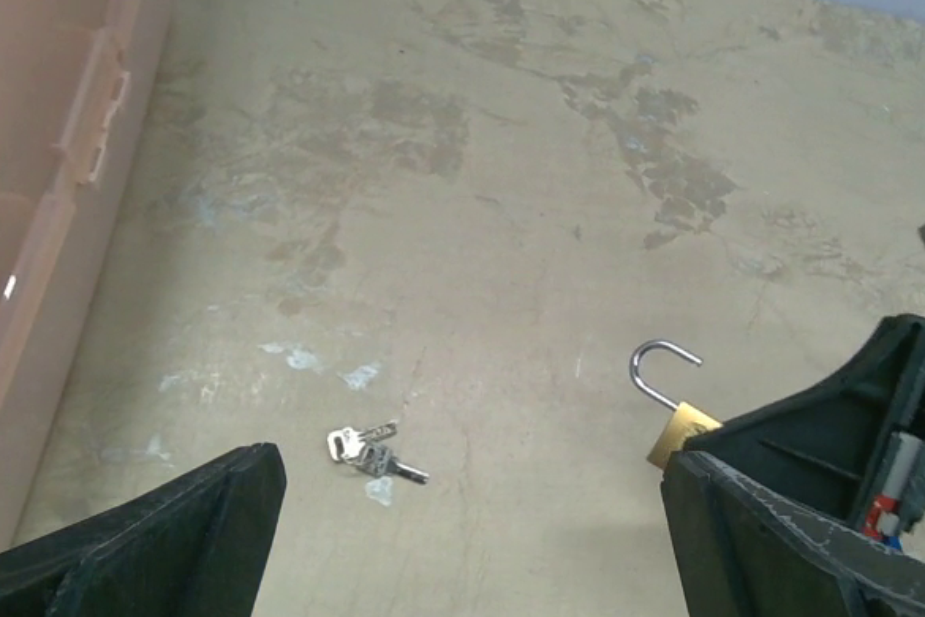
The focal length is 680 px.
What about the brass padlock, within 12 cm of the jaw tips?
no

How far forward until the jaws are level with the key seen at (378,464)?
13.3 cm

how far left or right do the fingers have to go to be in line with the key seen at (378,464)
left by 6.7 cm

